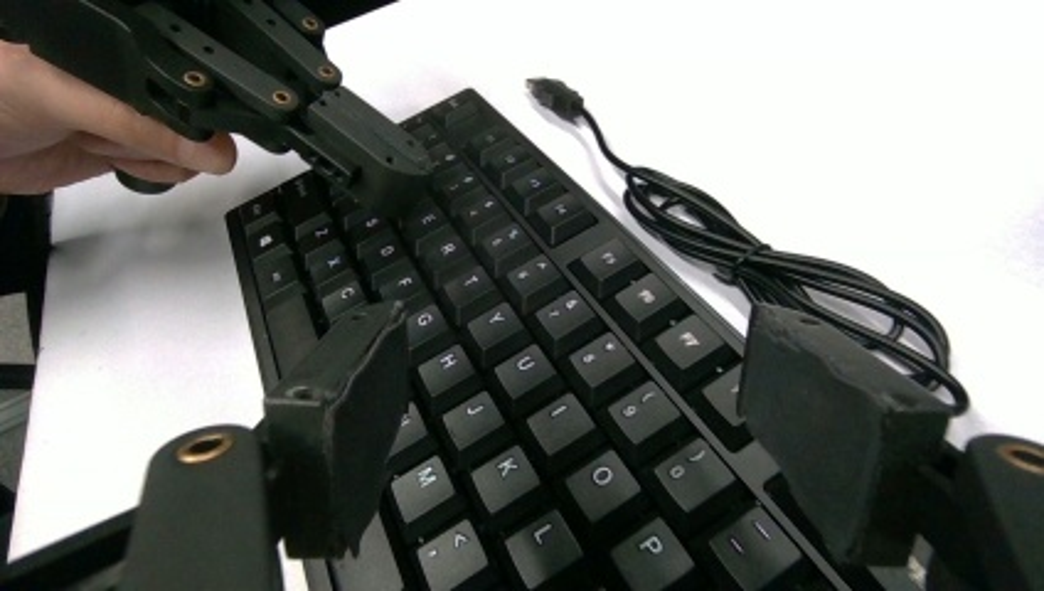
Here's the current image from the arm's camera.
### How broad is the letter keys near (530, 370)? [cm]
I'd estimate 1.5 centimetres.

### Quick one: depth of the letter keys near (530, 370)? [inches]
It's roughly 5.9 inches from the lens.

